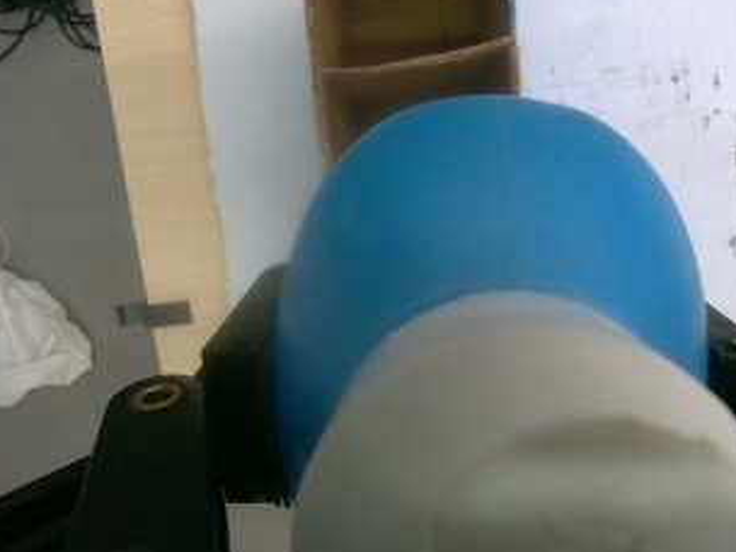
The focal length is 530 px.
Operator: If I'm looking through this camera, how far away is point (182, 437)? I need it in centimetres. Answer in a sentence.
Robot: Relative to the camera, point (182, 437) sits at a depth of 7.7 centimetres.
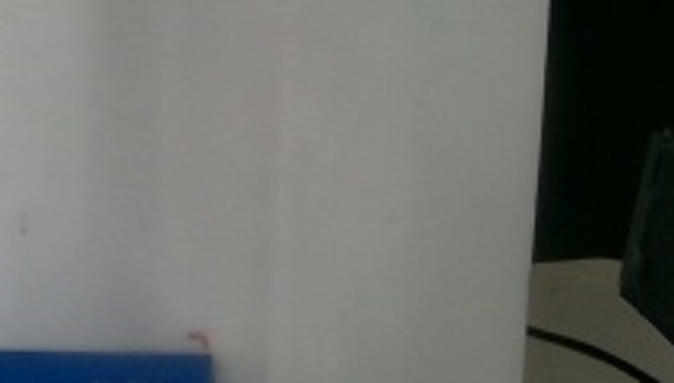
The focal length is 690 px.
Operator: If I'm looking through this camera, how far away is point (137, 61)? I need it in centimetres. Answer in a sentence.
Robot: Relative to the camera, point (137, 61) sits at a depth of 27.0 centimetres.
